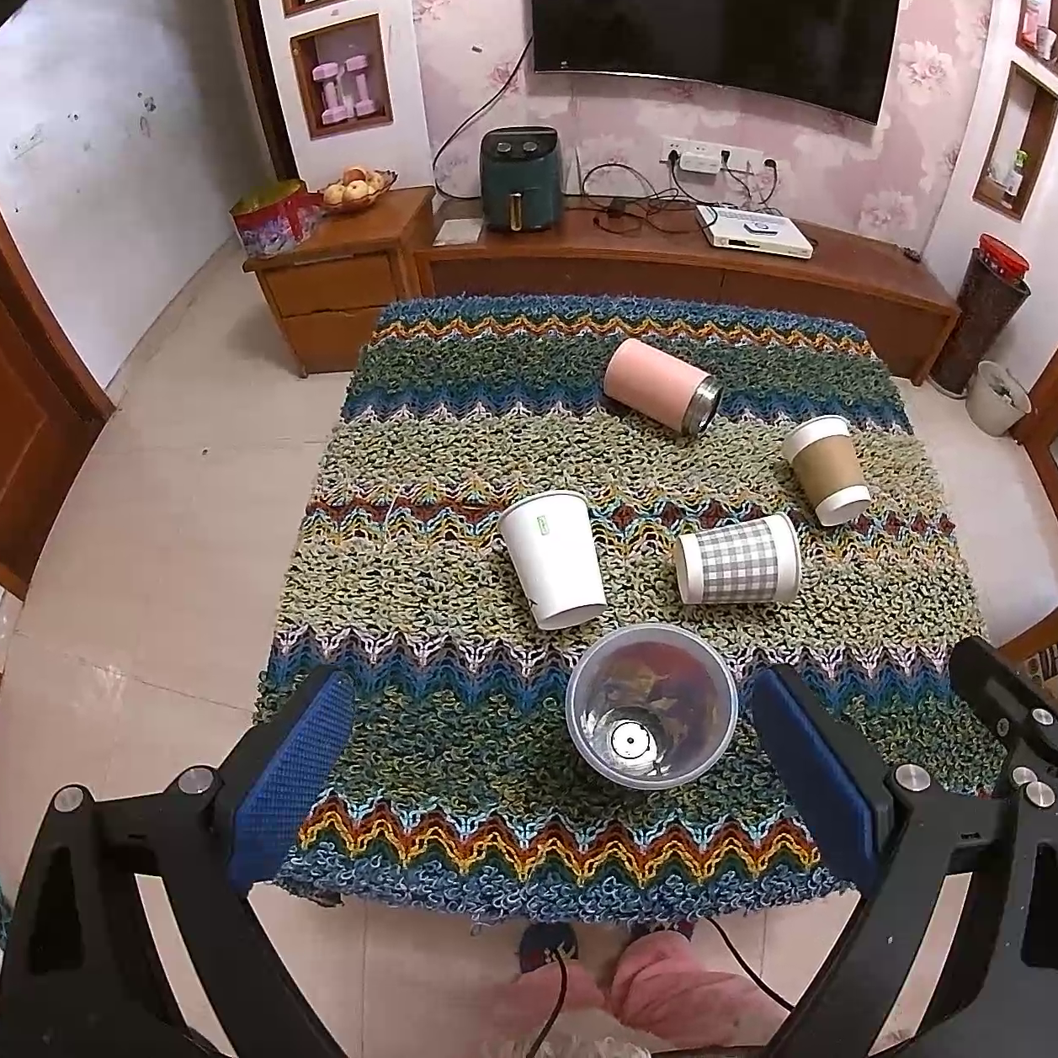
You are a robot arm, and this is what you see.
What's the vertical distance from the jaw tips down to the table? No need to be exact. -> Around 25cm
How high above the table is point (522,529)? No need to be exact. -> Around 6cm
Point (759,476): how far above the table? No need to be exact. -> Around 0cm
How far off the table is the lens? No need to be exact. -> Around 38cm
